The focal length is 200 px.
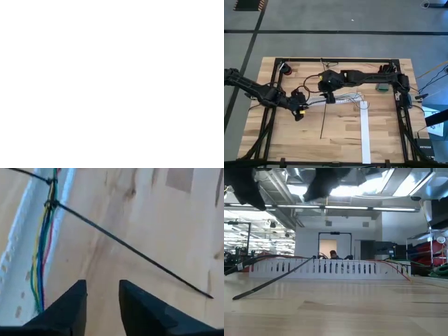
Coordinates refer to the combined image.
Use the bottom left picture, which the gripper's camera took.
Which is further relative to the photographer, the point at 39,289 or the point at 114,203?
the point at 114,203

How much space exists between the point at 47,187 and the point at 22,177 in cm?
4.8

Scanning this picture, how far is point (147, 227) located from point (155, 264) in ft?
0.208

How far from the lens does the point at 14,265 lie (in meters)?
0.261

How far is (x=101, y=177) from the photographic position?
344 millimetres

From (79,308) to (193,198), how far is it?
354 mm

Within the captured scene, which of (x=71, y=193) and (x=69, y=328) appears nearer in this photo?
(x=69, y=328)

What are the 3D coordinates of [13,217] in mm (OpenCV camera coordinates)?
(-152, -54, 285)

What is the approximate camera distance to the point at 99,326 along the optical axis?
265 mm

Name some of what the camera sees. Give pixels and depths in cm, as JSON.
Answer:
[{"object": "white slotted channel", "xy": [14, 267], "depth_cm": 26.0}]

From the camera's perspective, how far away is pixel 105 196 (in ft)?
1.096

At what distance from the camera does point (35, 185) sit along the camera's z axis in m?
0.310

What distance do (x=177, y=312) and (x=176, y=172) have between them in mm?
363

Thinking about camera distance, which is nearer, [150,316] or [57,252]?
[150,316]

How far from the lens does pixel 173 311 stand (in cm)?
7.4

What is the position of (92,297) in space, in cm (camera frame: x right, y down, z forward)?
(-2.9, 6.4, 27.6)

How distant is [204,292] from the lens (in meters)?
0.320

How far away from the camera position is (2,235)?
271mm
